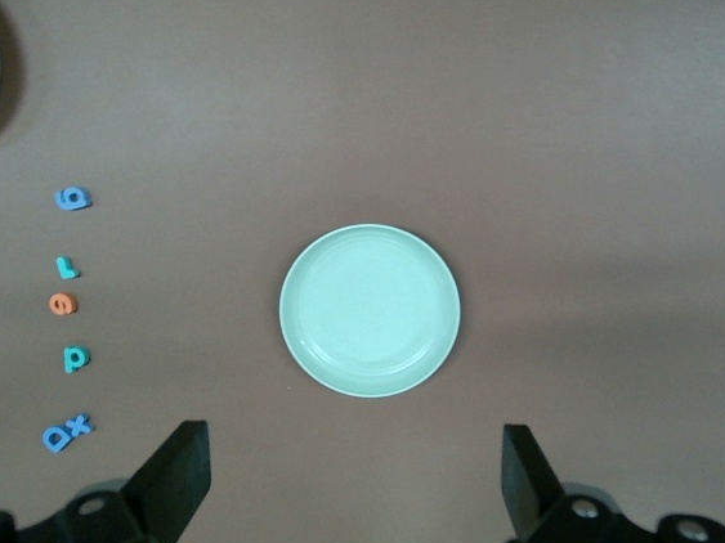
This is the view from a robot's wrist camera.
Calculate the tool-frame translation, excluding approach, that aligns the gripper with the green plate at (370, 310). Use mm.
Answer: 12 mm to the left / 52 mm down
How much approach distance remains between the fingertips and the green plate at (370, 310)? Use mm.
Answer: 403 mm
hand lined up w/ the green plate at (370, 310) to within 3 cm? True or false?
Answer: false
